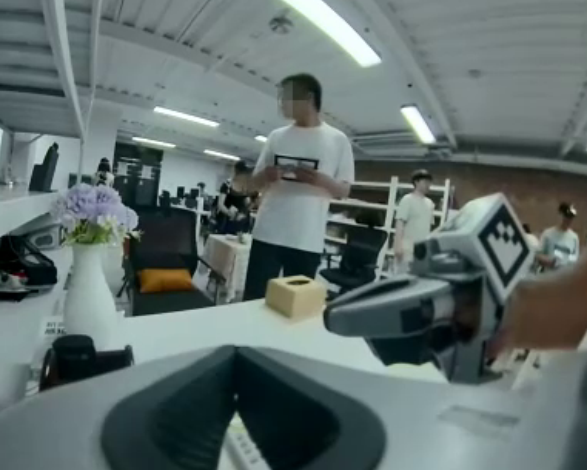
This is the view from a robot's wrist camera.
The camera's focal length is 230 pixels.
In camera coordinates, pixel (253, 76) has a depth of 277.6 cm.
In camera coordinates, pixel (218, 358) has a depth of 9.0 cm.
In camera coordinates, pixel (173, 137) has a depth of 411.7 cm.
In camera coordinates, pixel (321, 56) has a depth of 235.8 cm.
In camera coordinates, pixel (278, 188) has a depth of 115.9 cm.
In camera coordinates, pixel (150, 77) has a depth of 262.3 cm.
